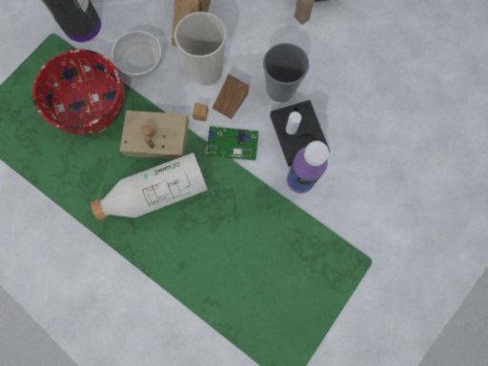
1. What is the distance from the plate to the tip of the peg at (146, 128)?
About 17 millimeters.
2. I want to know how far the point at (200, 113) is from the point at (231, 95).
About 62 millimeters.
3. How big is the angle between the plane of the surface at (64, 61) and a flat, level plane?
About 86 deg.
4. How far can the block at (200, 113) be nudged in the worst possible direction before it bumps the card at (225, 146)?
About 12 millimeters.
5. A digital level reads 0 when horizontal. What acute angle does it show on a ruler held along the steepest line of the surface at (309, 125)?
About 0 deg.
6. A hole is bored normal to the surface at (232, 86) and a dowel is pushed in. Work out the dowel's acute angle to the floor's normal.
About 31 deg.
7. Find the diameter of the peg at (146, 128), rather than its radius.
About 20 millimeters.
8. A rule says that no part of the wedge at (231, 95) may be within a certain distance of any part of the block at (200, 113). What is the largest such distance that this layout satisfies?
About 7 millimeters.
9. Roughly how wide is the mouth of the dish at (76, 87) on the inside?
About 135 millimeters.
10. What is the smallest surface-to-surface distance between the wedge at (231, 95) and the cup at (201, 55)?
About 15 millimeters.
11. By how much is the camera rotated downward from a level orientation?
About 76 deg.
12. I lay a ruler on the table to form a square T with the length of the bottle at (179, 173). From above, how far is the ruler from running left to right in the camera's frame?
About 68 deg.
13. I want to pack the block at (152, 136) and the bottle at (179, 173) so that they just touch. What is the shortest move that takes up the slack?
About 7 millimeters.
